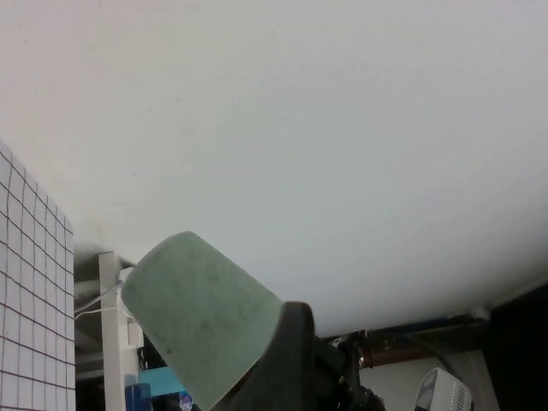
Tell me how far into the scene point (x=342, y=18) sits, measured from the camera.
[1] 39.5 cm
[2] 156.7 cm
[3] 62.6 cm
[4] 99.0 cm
3
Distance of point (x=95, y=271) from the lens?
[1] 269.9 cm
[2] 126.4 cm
2
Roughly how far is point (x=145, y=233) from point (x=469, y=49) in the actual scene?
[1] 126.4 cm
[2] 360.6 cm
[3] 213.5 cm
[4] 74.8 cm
4
